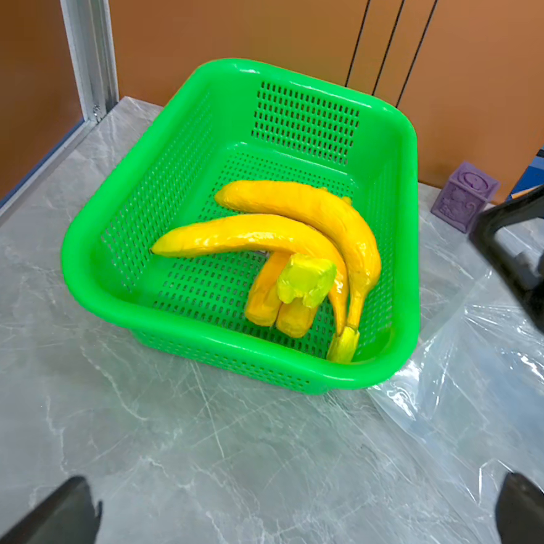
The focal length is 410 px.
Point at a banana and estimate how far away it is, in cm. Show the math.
Position in the image: (263, 303)
Edge pixels: (258, 325), (277, 252)
Size in pixels = √((277 − 258)² + (325 − 252)²) = 75 px
Physical size ≈ 6.8 cm
Depth = focal length × physical size ÷ size in pixels = 410 × 6.8 ÷ 75 = 37.2 cm
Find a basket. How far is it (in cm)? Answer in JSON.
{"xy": [255, 121], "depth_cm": 54.5}
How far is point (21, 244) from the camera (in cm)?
40.3
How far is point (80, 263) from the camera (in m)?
0.286
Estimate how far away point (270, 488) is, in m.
0.307
